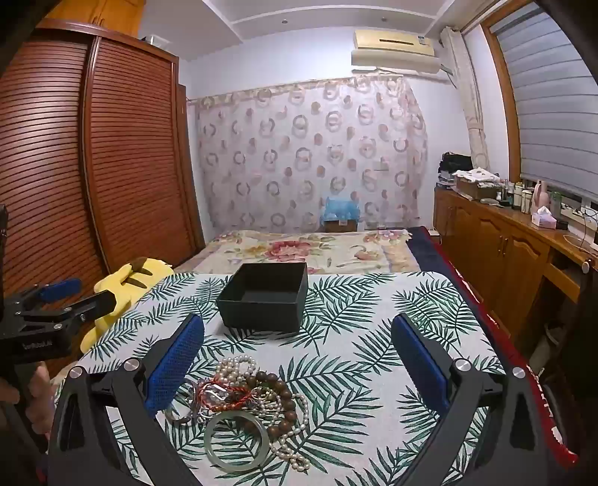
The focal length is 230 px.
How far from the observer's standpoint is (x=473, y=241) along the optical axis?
1.319m

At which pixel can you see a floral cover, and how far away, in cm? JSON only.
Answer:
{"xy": [318, 248], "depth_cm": 135.0}

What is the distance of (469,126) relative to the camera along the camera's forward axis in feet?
4.552

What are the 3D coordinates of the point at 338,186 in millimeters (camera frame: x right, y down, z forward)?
(388, -629, 2129)

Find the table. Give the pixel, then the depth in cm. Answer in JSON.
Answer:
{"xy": [373, 299], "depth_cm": 38.6}

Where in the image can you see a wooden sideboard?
[504,239]

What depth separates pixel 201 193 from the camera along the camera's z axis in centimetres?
226.8

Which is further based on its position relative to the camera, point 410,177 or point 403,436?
point 410,177

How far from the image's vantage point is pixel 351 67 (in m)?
1.634

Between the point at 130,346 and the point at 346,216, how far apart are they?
2.002m

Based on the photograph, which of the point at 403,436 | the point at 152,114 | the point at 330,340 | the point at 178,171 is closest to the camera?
the point at 403,436

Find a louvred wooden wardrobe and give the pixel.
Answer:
(93, 149)

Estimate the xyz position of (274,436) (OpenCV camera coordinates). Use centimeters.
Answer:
(-2.4, 18.7, 17.8)

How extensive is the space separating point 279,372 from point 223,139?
2332 mm

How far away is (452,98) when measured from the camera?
1.526 meters

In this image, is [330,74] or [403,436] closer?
[403,436]

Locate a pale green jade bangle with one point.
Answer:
(236, 440)

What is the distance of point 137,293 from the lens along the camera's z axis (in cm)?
64.1

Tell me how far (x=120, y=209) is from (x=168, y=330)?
0.836m

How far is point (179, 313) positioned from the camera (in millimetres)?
394

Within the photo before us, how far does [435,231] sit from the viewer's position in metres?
2.031

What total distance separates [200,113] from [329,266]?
2.118 meters
